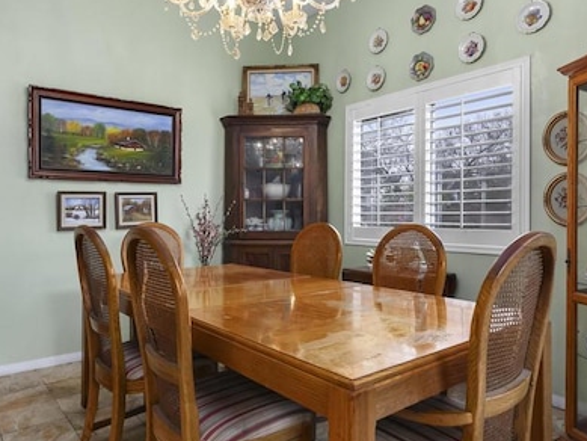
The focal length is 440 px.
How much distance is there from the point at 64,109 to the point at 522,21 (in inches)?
126

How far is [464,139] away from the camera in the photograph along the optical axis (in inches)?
124

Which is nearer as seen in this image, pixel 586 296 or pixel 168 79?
pixel 586 296

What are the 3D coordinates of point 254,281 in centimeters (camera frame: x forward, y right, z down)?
(235, -21, 32)

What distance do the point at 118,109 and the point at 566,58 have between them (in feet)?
10.2

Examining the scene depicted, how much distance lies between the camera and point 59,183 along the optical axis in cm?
328

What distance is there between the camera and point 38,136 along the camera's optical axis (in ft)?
10.3

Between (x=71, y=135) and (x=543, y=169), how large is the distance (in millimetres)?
3245

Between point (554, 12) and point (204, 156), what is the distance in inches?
111

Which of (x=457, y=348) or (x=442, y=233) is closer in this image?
(x=457, y=348)

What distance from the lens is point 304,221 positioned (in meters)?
4.08

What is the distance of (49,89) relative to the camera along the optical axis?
10.3 ft

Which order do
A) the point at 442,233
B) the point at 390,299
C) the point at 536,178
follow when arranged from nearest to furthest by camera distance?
the point at 390,299, the point at 536,178, the point at 442,233

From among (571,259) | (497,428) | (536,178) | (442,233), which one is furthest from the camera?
(442,233)

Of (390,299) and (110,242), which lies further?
(110,242)

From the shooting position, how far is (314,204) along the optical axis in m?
4.07

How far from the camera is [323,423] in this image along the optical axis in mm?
2561

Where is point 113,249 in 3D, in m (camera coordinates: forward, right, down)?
(3.54, -1.45, 0.24)

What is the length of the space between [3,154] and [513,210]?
11.3ft

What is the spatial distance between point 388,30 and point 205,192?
82.5 inches

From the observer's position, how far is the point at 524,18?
9.18ft

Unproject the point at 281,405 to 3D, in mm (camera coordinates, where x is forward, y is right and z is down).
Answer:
(1472, -42, 609)

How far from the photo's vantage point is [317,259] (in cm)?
273
